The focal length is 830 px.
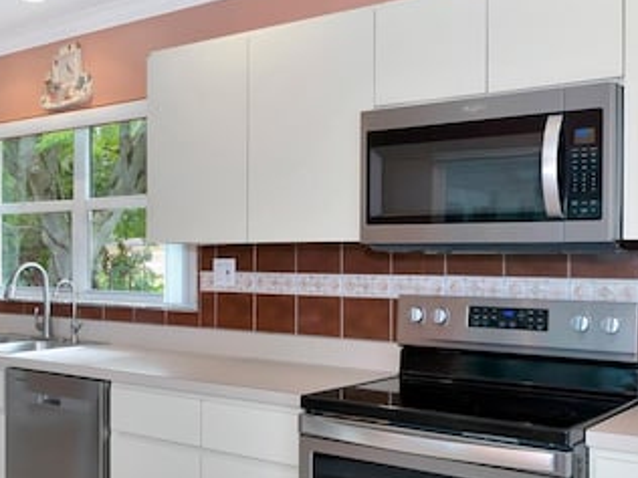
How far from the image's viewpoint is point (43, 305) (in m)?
3.95

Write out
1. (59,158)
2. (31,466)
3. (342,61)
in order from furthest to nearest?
(59,158) → (31,466) → (342,61)

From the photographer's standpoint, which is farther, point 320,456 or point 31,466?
point 31,466

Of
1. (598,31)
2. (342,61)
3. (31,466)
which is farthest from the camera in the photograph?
(31,466)

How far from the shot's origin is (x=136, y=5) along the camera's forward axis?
3.57m

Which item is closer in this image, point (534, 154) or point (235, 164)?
point (534, 154)

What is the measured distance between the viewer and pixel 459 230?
7.78 feet

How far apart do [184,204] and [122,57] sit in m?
1.02

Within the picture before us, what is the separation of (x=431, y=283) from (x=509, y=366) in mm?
380

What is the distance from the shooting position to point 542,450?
76.6 inches

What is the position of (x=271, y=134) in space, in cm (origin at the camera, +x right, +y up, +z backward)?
(-16, 35, -279)

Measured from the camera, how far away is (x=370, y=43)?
8.41 feet

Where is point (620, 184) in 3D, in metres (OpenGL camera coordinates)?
(0.76, 0.14, -2.15)

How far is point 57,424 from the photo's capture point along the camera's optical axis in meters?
3.04

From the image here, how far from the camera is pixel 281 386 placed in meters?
2.58

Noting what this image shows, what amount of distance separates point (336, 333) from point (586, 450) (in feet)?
3.94

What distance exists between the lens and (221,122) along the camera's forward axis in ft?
9.57

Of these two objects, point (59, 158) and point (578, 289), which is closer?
point (578, 289)

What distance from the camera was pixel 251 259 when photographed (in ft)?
10.7

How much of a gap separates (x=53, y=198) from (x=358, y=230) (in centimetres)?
210

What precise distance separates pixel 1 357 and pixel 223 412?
3.84ft

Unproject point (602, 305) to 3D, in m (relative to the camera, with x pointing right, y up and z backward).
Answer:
(0.80, -0.19, -2.42)

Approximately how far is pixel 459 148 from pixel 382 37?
0.44m
